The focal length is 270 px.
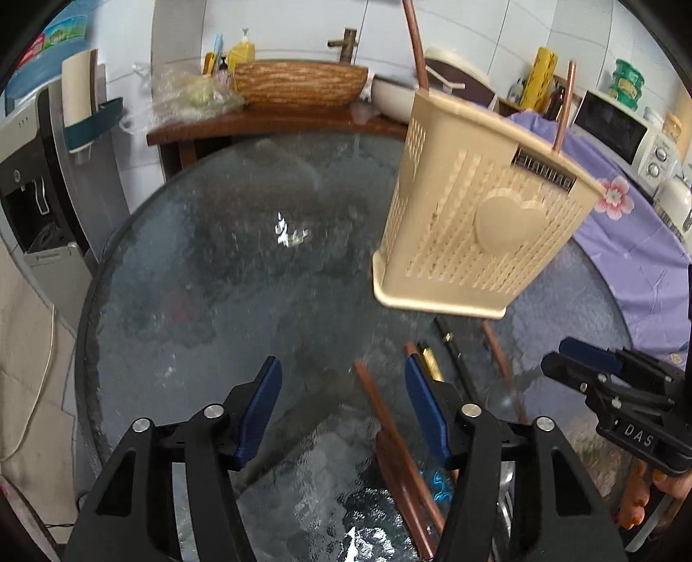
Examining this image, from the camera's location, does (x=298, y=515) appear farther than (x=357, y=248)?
No

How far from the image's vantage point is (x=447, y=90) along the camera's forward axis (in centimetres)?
58.0

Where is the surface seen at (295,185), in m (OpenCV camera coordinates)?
(-0.064, -0.134, 0.315)

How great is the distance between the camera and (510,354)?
200 mm

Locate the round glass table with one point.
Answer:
(194, 259)

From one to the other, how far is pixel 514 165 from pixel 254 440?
0.171 m

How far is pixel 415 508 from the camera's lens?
0.362 feet

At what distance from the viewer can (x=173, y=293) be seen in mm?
187

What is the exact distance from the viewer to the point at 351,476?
129mm

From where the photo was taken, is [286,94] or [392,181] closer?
[392,181]

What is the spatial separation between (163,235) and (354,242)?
0.664ft

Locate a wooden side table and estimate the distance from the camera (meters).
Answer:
[268,121], 0.505 meters

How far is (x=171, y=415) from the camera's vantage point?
130mm

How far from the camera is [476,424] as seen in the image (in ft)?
0.214

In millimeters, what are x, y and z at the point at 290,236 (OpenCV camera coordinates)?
(-54, -53, 250)

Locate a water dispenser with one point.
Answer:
(30, 182)

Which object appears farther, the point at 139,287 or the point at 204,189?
the point at 204,189

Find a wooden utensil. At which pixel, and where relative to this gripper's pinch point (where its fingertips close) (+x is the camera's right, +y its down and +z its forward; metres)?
(394, 457), offset (0.029, 0.062, 0.000)

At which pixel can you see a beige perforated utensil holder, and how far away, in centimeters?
(471,207), 13.6 centimeters

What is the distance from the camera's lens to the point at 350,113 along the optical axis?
0.604 meters

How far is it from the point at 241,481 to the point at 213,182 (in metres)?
0.337

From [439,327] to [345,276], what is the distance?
0.090 metres

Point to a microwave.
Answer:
(618, 129)
